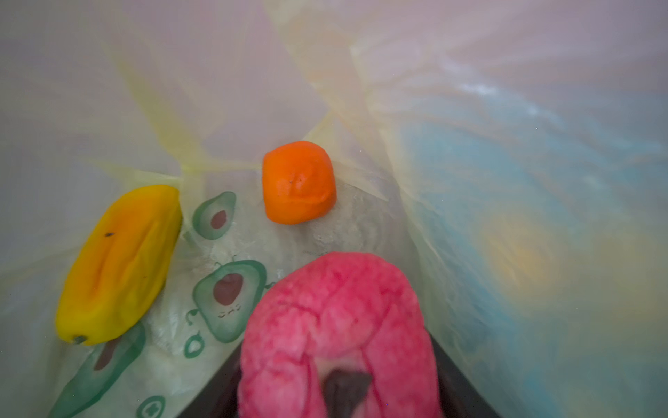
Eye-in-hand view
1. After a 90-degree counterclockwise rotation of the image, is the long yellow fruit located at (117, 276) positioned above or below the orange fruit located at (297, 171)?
Below
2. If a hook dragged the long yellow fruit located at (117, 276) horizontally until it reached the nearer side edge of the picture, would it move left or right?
Left
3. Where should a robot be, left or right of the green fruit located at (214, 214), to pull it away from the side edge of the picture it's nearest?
Right
